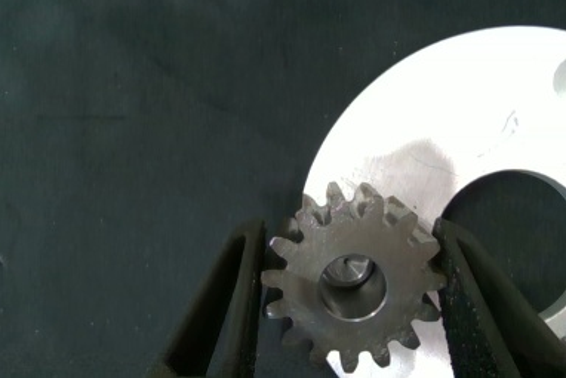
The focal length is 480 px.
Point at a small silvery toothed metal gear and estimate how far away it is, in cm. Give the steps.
Pixel: (374, 229)
Edge pixels: (310, 339), (406, 208)
Apparent size = sqrt((406 - 310)**2 + (339 - 208)**2) = 162 px
Physical size ~ 3.8 cm
Distance from the camera = focal length * physical size / apparent size = 480 * 3.8 / 162 = 11.3 cm
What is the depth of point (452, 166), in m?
0.149
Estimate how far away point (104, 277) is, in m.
0.162
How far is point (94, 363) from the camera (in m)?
0.164
